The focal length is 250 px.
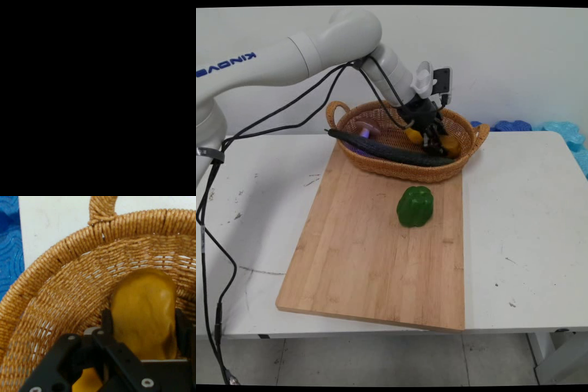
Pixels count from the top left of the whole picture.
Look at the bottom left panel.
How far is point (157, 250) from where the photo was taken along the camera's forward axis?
211mm

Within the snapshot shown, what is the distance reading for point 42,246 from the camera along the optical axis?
1.020 ft

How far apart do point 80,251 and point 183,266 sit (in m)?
0.093

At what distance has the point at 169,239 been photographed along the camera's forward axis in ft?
0.635

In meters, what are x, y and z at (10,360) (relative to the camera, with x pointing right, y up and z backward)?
(-0.075, -0.058, -0.217)

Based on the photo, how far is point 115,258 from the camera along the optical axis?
8.62 inches

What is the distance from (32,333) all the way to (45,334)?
0.046ft

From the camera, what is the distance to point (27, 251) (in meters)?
0.315

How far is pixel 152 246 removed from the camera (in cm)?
20.6

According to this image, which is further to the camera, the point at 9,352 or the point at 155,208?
the point at 155,208

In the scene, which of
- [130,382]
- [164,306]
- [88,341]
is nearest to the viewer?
[130,382]

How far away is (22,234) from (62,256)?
0.151 m

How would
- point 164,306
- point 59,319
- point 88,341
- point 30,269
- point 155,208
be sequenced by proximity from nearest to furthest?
point 88,341 < point 164,306 < point 30,269 < point 59,319 < point 155,208

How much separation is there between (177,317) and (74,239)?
9.5cm

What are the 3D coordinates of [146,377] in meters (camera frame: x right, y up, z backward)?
(0.019, -0.033, -0.097)

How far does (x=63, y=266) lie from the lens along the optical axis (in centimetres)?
20.8

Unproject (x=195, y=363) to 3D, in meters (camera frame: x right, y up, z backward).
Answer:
(0.042, -0.030, -0.108)

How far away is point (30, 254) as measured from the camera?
0.313 metres

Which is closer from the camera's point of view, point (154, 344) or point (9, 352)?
point (154, 344)

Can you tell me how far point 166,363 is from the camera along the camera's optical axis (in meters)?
0.118

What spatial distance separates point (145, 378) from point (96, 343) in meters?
0.046

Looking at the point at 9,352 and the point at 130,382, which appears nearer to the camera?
the point at 130,382

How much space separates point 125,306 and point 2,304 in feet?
0.319
